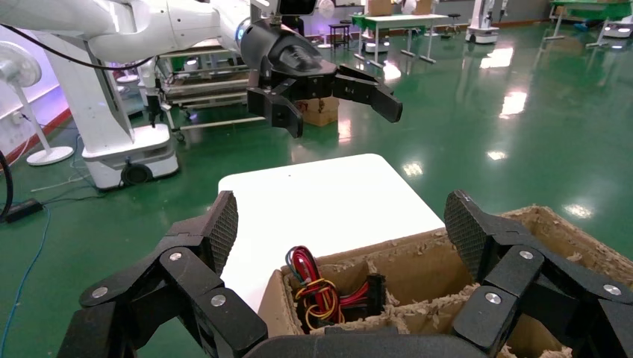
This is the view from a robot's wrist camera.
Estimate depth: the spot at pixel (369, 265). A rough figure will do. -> Roughly 16 inches from the viewpoint.
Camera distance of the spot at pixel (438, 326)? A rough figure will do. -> Maybe 15 inches.
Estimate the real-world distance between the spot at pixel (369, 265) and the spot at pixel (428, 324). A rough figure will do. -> About 4 inches.
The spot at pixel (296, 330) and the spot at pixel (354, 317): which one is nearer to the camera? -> The spot at pixel (296, 330) is closer to the camera.
